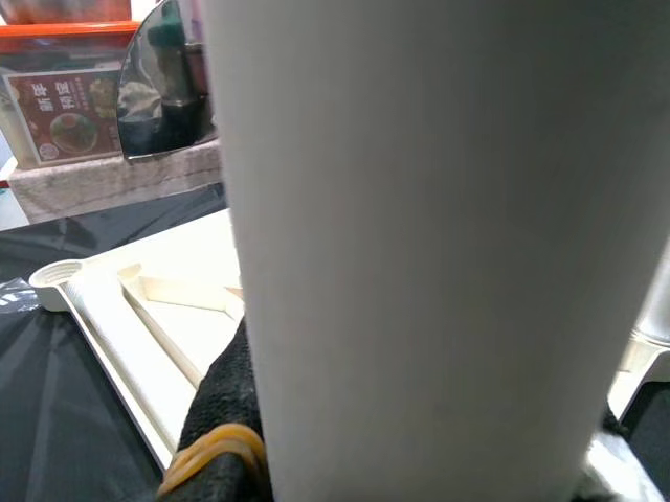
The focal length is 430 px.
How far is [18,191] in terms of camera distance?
0.898 meters

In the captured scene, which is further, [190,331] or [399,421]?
[190,331]

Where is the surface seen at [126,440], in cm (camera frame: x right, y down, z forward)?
(-15.6, 14.5, 30.9)

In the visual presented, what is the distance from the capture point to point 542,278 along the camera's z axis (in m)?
0.046

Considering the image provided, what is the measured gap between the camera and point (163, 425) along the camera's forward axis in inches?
10.65

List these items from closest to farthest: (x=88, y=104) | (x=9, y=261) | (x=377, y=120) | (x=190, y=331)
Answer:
(x=377, y=120)
(x=190, y=331)
(x=9, y=261)
(x=88, y=104)

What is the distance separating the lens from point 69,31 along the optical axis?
87.0cm

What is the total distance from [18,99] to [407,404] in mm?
1102

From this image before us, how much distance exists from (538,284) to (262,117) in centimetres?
3.5

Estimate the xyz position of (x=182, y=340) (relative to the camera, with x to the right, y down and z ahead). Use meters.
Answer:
(-0.132, 0.082, 0.359)

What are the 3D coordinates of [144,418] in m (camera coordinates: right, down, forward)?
(-0.127, 0.115, 0.276)

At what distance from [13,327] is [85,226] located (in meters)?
0.253

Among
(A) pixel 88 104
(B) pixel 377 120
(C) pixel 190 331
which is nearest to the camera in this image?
(B) pixel 377 120

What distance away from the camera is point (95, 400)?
343mm

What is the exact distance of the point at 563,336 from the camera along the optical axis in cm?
4.9

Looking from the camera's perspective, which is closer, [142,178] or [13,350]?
[13,350]

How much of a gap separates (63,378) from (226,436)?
1.253 feet

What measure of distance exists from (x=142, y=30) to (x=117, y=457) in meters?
0.910

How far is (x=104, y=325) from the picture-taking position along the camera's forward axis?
1.188 feet

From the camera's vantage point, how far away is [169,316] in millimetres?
392

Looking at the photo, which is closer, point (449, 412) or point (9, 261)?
point (449, 412)

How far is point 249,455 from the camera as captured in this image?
2.59 inches

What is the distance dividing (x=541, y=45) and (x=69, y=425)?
39.5cm
